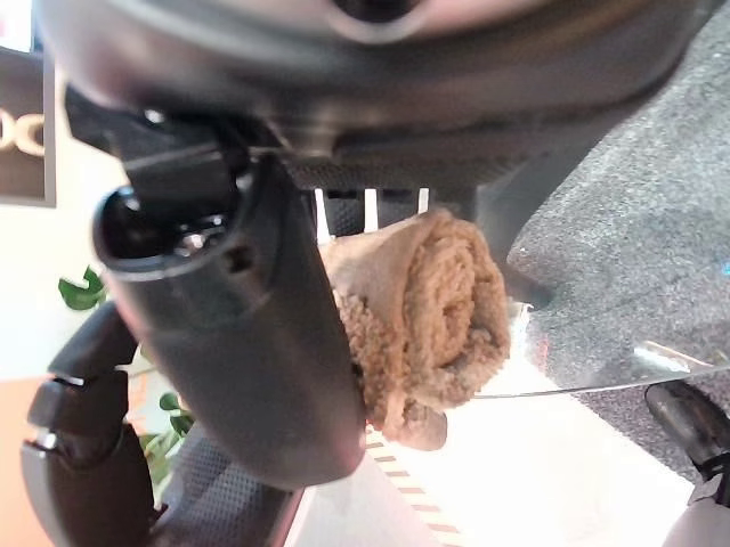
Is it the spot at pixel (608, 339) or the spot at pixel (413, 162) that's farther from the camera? The spot at pixel (608, 339)
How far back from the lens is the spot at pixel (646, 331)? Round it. 48 centimeters
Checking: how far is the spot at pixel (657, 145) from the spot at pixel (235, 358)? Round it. 62 centimeters
